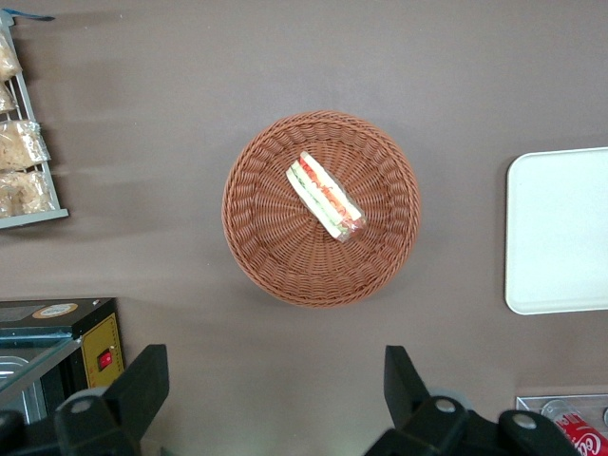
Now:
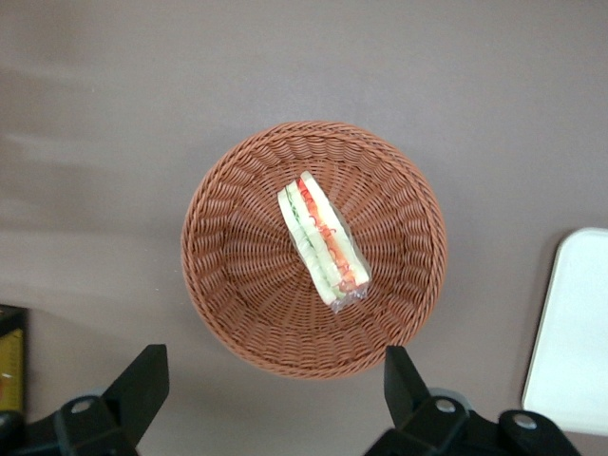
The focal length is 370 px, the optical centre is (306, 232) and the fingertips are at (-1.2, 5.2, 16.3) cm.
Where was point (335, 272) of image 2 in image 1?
[337, 215]
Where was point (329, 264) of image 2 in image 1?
[331, 211]
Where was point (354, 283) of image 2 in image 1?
[352, 219]
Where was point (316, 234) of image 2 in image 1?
[319, 193]
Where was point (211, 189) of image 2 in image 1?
[237, 177]
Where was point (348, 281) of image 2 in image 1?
[347, 219]
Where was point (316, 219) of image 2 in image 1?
[317, 183]
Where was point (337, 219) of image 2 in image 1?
[332, 180]
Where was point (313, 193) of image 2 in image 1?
[312, 165]
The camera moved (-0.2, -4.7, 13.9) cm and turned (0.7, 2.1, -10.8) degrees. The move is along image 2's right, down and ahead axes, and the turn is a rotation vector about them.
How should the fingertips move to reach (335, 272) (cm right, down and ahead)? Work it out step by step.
Same point in image 1: (337, 215)
Lens distortion: small
Corrected for the turn = (337, 215) rotated by (-0.7, -2.1, 10.8) degrees = (326, 224)
Parallax in y = 224 − 272 = -48 px
Pixels from centre = 224 − 232 = -8 px
Depth = (focal length × move down − pixels from centre × move ahead) ÷ parallax = (370 × (-4.7) − (-8) × 13.9) ÷ (-48) = (-1739 − (-111.2)) ÷ (-48) = -1627.8 ÷ (-48) = 33.9 cm
Right of the camera = (x − centre x) × depth ÷ focal length = (335 − 306) × 33.9 ÷ 370 = 2.7 cm
Down from the camera = (y − centre y) × depth ÷ focal length = (272 − 232) × 33.9 ÷ 370 = 3.7 cm
Offset = (right, down, depth) − fingertips = (2.7, 3.7, 33.9) − (-1.2, 5.2, 16.3) = (3.9, -1.5, 17.6) cm
Would closing now pinch that exact spot? no
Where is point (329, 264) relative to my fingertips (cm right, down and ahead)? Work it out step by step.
Same point in image 1: (331, 211)
Lens distortion: small
Corrected for the turn = (331, 211) rotated by (-0.7, -2.1, 10.8) degrees = (321, 219)
Parallax in y = 219 − 264 = -45 px
Pixels from centre = 219 − 232 = -13 px
Depth = (focal length × move down − pixels from centre × move ahead) ÷ parallax = (370 × (-4.7) − (-13) × 13.9) ÷ (-45) = (-1739 − (-180.7)) ÷ (-45) = -1558.3 ÷ (-45) = 34.6 cm
Right of the camera = (x − centre x) × depth ÷ focal length = (329 − 306) × 34.6 ÷ 370 = 2.2 cm
Down from the camera = (y − centre y) × depth ÷ focal length = (264 − 232) × 34.6 ÷ 370 = 3.0 cm
Offset = (right, down, depth) − fingertips = (2.2, 3.0, 34.6) − (-1.2, 5.2, 16.3) = (3.4, -2.2, 18.3) cm
Would closing now pinch that exact spot? no
